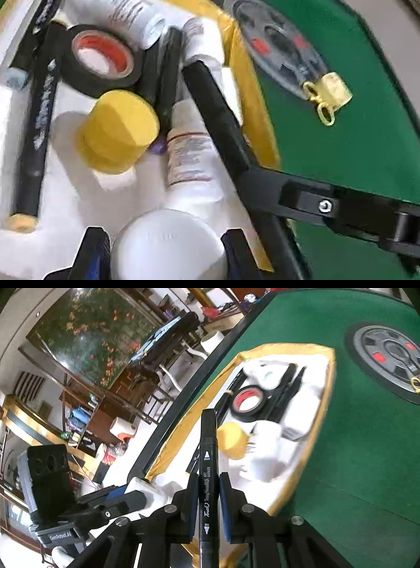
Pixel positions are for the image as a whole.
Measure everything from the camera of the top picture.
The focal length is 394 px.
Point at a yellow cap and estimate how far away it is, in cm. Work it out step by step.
Location: (118, 130)
Endpoints: (92, 168), (141, 97)
Size in pixels = sqrt((141 - 92)^2 + (168 - 97)^2) = 86 px
Real size: about 5.1 cm
Distance = focal length * real size / size in pixels = 394 * 5.1 / 86 = 23.4 cm
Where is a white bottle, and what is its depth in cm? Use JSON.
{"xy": [166, 267], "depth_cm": 10.3}
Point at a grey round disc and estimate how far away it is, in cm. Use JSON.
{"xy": [275, 44], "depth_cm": 48.9}
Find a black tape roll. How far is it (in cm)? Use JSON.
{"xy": [102, 59], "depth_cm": 28.3}
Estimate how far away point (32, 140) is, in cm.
19.6
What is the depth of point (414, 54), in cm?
139.5
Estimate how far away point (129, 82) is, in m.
0.267
